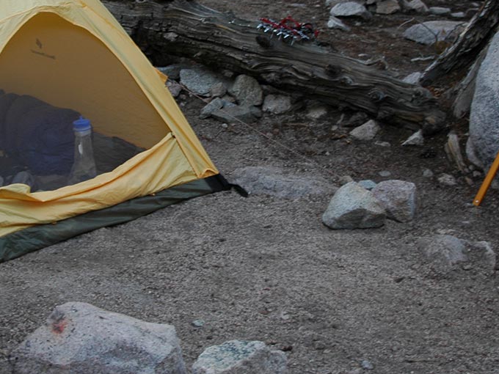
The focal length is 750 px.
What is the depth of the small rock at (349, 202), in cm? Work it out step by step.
Edge pixels: (321, 215), (386, 215)
Real size ≈ 36.9 cm
Size in pixels = 386 − 321 = 65 px
Distance from the camera = focal length × real size ÷ size in pixels = 750 × 36.9 ÷ 65 = 425.8 cm
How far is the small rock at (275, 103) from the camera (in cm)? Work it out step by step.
Edge pixels: (262, 104), (292, 106)
Real size ≈ 24.5 cm
Size in pixels = √((292 − 262)² + (106 − 104)²) = 30 px
Distance from the camera = focal length × real size ÷ size in pixels = 750 × 24.5 ÷ 30 = 612.5 cm
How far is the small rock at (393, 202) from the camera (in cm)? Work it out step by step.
Edge pixels: (371, 190), (417, 189)
Real size ≈ 27.0 cm
Size in pixels = √((417 − 371)² + (190 − 189)²) = 46 px
Distance from the camera = focal length × real size ÷ size in pixels = 750 × 27.0 ÷ 46 = 440.2 cm
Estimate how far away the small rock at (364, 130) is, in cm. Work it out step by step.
Edge pixels: (351, 138), (378, 123)
Real size ≈ 22.4 cm
Size in pixels = √((378 − 351)² + (138 − 123)²) = 31 px
Distance from the camera = focal length × real size ÷ size in pixels = 750 × 22.4 ÷ 31 = 541.9 cm
